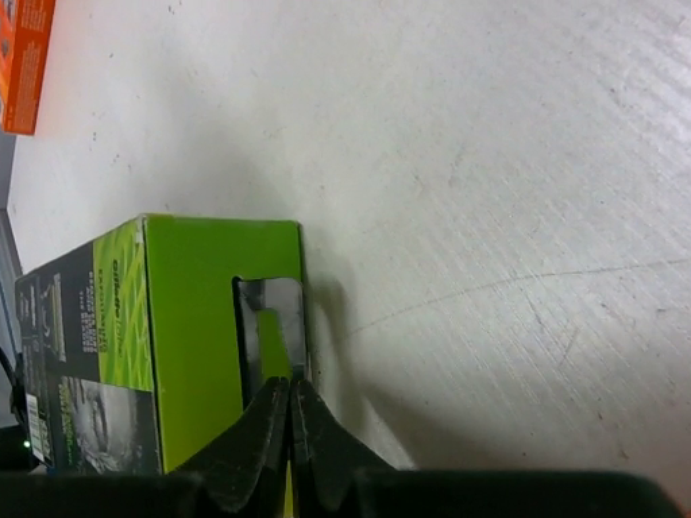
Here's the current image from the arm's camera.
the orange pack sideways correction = Left 18.7 centimetres
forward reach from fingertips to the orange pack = 31.7 centimetres
